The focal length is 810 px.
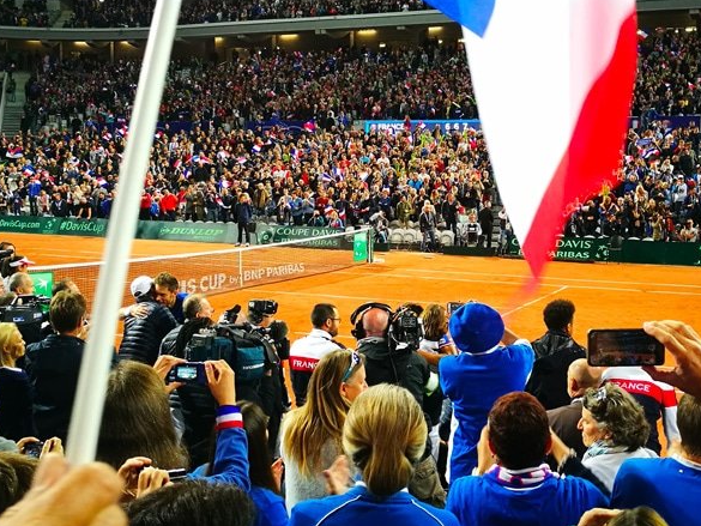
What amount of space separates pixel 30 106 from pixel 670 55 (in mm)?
39079

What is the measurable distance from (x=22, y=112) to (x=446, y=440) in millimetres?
54989

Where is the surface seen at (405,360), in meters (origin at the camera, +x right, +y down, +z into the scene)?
(0.40, 0.70, 5.87)

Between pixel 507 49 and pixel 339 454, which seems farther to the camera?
pixel 339 454

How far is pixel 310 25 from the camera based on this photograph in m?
48.1

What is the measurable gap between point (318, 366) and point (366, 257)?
2035 centimetres

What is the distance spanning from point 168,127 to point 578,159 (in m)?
44.1

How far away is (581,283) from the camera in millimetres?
20369

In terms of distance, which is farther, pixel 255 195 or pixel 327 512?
pixel 255 195

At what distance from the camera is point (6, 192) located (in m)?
38.8

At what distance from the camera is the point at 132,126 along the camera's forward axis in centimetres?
145

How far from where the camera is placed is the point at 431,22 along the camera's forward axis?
43.8 meters

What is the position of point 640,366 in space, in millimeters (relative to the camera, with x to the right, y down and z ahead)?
(992, 354, 2692)

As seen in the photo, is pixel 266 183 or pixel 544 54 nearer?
pixel 544 54

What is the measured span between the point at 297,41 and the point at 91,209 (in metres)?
22.5

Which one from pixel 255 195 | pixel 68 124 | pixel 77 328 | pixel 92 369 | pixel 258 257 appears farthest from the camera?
pixel 68 124

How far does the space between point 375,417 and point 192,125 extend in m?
42.7

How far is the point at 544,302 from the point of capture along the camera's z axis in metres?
17.2

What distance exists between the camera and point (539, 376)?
228 inches

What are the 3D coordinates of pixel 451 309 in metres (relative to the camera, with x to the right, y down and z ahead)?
(0.80, 0.37, 6.36)

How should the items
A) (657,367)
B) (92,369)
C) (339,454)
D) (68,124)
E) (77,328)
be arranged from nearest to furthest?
1. (92,369)
2. (657,367)
3. (339,454)
4. (77,328)
5. (68,124)

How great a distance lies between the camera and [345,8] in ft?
157

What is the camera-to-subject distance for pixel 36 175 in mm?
39992
